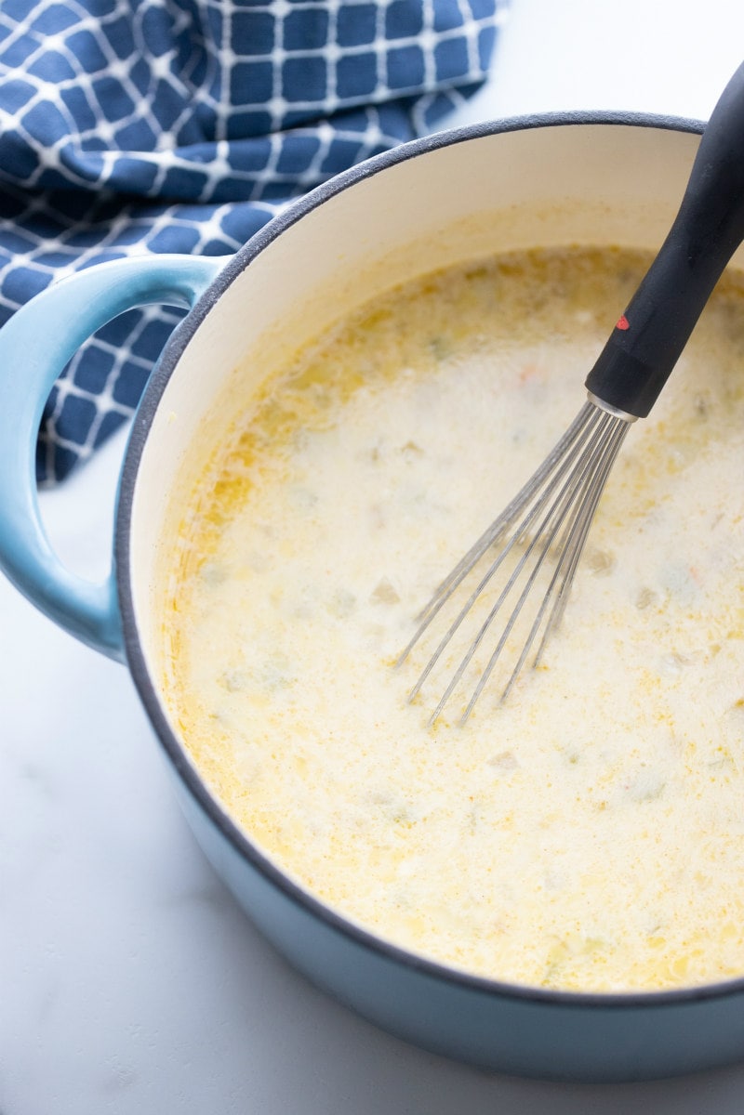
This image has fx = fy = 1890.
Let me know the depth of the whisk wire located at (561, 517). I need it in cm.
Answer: 52.6
